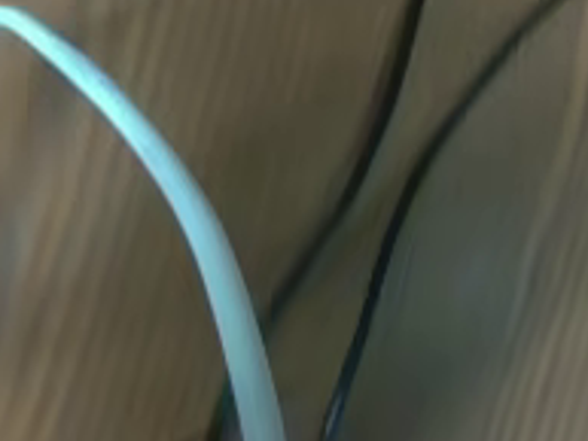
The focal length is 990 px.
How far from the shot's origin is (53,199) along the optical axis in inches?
11.03

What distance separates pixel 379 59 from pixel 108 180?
3.99 inches

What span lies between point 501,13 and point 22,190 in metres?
0.18

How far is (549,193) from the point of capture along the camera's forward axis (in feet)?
1.24

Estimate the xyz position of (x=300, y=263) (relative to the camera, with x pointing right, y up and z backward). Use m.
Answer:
(0.002, -0.014, -0.326)

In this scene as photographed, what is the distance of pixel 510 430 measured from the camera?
1.273 feet

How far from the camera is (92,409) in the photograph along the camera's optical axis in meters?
0.30

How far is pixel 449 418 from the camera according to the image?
371 mm

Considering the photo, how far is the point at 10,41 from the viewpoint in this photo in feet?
0.88

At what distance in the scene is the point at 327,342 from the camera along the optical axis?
1.102 feet

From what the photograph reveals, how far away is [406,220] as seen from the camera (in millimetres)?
345

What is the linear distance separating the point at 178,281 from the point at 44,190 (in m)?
0.05

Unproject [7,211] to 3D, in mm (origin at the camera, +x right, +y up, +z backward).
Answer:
(-79, 3, -274)

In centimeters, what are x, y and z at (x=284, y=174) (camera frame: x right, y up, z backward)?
(-0.3, 1.5, -31.7)

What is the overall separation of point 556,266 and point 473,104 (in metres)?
0.08

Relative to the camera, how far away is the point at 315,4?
0.31 metres

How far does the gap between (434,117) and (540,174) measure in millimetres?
57
